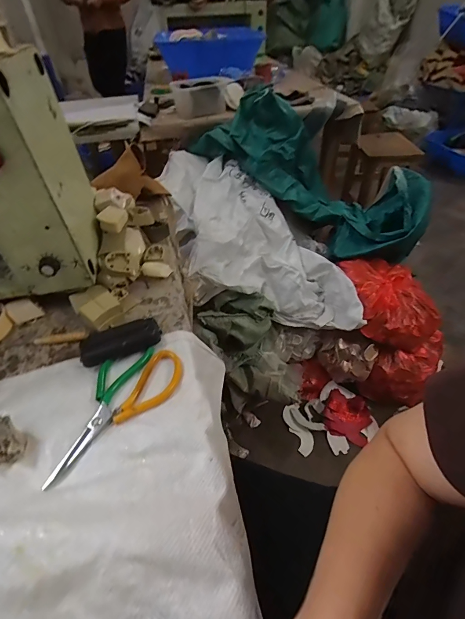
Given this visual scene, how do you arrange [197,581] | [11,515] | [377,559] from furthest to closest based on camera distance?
[11,515] → [197,581] → [377,559]

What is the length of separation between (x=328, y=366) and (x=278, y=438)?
0.291m

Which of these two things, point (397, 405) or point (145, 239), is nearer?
point (145, 239)

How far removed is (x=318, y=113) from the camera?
1.227 metres

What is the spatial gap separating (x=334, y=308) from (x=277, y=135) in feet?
1.980

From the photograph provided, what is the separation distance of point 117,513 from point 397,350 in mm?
1029

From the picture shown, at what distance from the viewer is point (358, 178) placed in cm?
176.2

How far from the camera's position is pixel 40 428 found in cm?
39.2

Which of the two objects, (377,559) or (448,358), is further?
(448,358)

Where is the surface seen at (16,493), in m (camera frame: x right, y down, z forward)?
(-0.215, 0.184, 0.334)

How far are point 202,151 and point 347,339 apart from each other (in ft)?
2.726

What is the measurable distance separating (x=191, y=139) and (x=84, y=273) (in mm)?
928

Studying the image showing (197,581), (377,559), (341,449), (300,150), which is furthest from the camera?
(300,150)

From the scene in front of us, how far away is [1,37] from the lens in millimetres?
361

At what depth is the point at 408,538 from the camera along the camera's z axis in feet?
0.801

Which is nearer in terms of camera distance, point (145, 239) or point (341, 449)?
point (145, 239)

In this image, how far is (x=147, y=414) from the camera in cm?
39.6

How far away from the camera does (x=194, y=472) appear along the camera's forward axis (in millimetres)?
346

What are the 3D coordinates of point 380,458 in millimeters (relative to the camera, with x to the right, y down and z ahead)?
(125, 127, 283)

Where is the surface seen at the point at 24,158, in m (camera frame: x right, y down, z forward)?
(-0.239, -0.174, 0.383)

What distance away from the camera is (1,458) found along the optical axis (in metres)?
0.358

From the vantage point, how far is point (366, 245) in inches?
45.96

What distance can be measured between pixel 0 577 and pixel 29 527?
3.6cm
